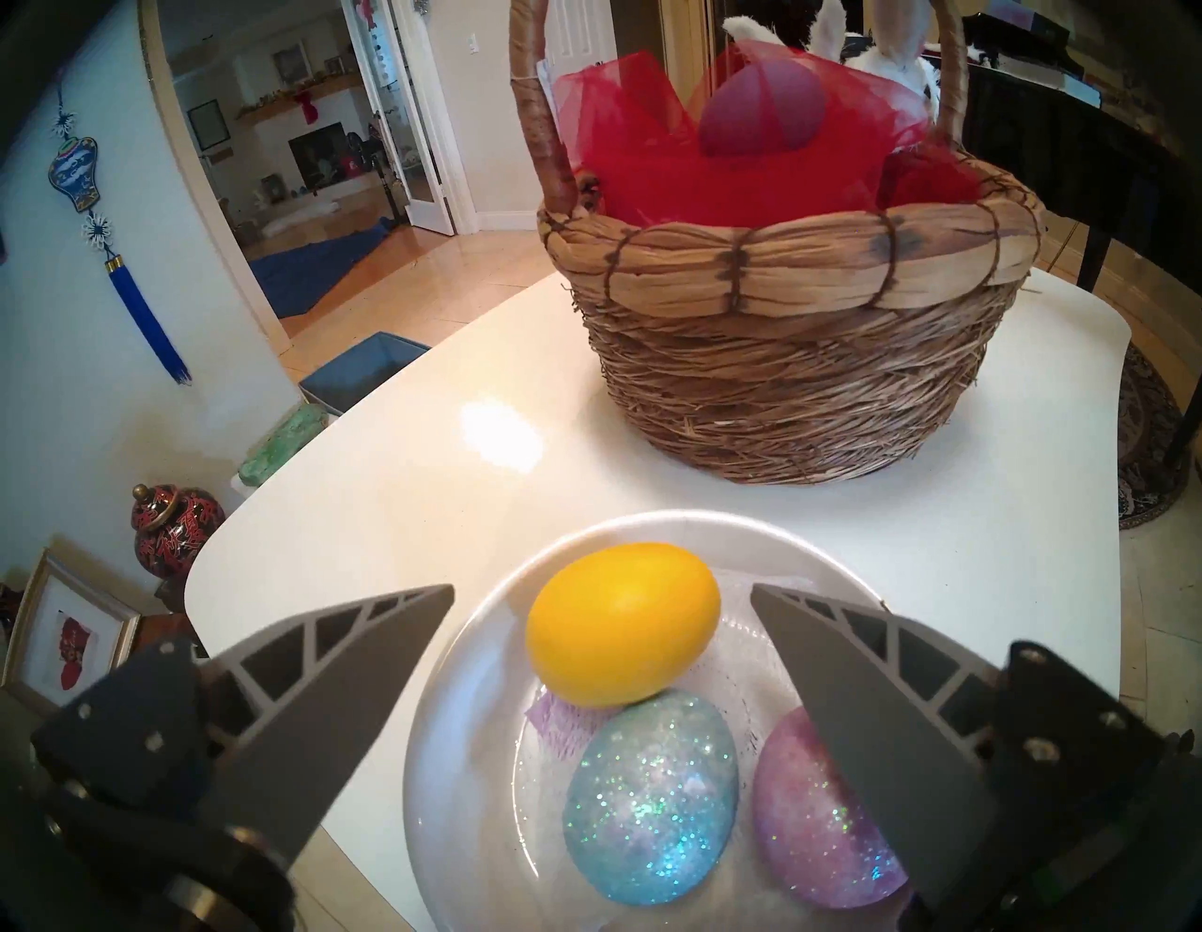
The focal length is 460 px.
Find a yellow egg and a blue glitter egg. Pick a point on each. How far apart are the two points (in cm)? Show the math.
Yellow egg: at (623, 619), depth ≈ 10.8 cm
Blue glitter egg: at (653, 794), depth ≈ 9.3 cm
Difference across the image ≈ 3.6 cm
Depth difference = 10.8 - 9.3 = 1.5 cm
Distance = √(difference across the image² + depth difference²) = √(3.6² + 1.5²) = 3.9 cm
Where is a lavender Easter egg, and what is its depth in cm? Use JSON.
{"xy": [770, 108], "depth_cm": 15.4}
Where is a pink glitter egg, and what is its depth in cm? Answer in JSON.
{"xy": [824, 849], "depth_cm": 7.8}
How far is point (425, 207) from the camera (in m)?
3.267
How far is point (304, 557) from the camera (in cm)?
22.7
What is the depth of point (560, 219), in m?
0.176
